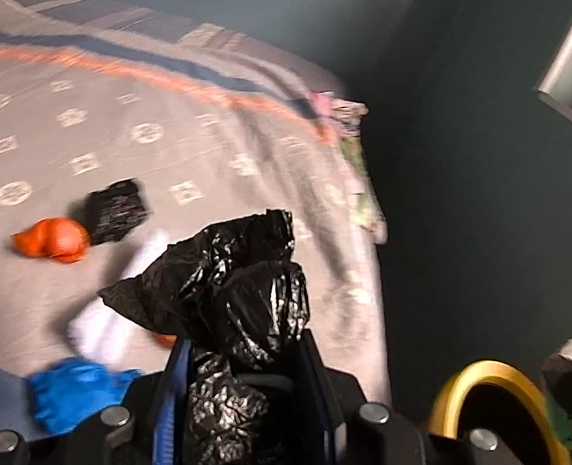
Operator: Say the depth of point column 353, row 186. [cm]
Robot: roughly 67.5 cm
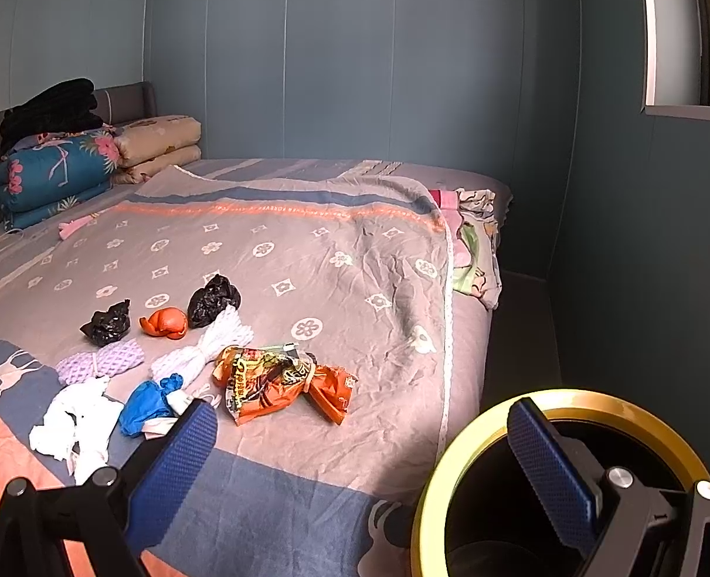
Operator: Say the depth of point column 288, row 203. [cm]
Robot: roughly 91.2 cm
